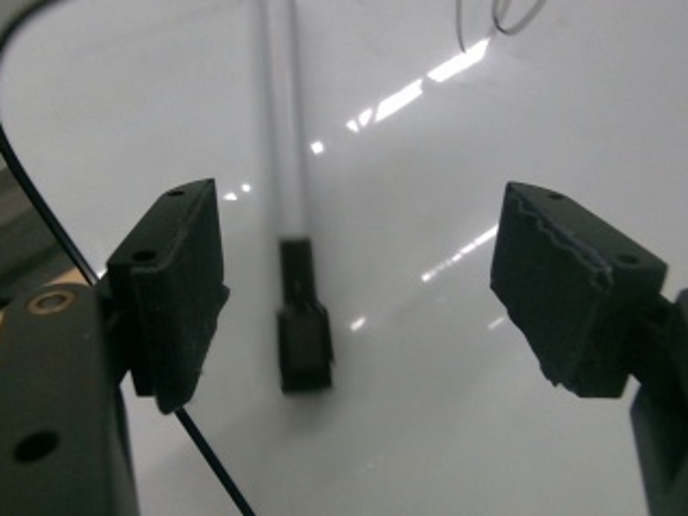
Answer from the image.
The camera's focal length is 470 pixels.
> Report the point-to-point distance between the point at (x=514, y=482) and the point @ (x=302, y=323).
94 mm.
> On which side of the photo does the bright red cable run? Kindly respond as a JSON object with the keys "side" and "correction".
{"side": "left", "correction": "The cable is black, not bright red."}
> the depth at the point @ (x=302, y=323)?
144 mm.
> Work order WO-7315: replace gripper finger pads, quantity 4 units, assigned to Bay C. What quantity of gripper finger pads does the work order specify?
4 units
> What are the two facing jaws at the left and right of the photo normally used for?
They are normally used to grasp and hold objects.
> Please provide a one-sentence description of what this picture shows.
Two dark gripper jaws are open above a glossy white surface, on which lies a slim pale grey rod with a black end, with a thin black cable running along the left.
